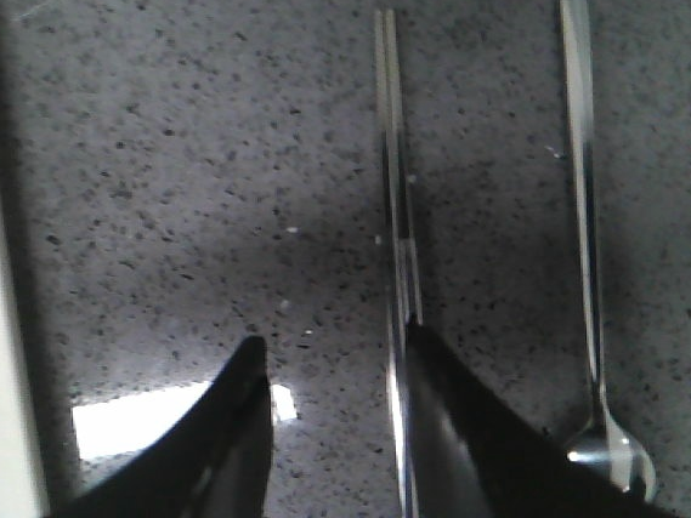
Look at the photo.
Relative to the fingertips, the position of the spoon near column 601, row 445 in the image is lower.
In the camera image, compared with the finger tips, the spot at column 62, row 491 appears lower.
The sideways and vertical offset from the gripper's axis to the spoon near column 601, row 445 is 83 millimetres right and 64 millimetres down.
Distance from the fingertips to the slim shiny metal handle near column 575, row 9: 148 millimetres.
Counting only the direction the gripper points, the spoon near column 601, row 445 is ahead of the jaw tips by 54 millimetres.
